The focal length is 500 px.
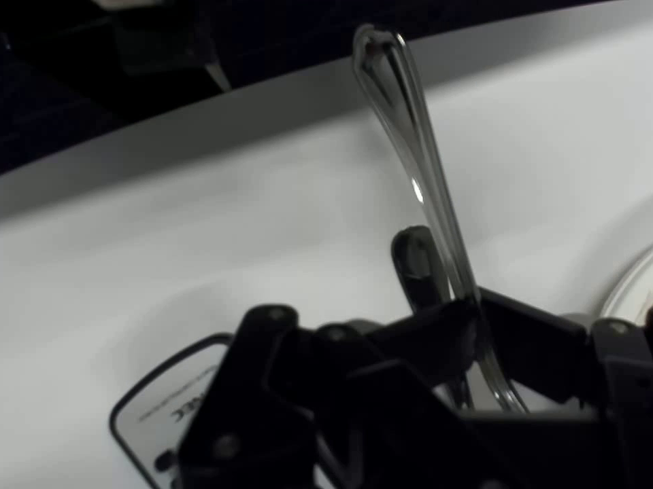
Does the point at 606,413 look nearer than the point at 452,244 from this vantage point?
Yes

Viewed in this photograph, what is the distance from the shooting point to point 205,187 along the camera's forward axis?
189 millimetres

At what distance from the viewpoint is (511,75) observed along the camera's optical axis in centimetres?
18.6

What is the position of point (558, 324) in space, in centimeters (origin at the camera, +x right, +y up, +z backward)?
(5.9, -2.0, -12.2)

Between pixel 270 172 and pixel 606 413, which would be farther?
pixel 270 172

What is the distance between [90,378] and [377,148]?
0.446 ft

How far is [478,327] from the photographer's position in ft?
0.48

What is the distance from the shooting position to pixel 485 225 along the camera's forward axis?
0.19 meters

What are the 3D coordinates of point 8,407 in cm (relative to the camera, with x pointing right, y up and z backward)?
(-11.5, -5.9, -19.1)

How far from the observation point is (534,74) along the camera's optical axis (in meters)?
0.19

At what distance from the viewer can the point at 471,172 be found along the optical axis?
7.35 inches

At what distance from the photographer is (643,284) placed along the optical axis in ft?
0.56

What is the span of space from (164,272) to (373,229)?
3.09 inches

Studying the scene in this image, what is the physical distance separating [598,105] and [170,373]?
0.604 feet

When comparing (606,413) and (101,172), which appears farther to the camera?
(101,172)

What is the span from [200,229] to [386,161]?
0.07 metres

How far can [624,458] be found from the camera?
2.71 inches
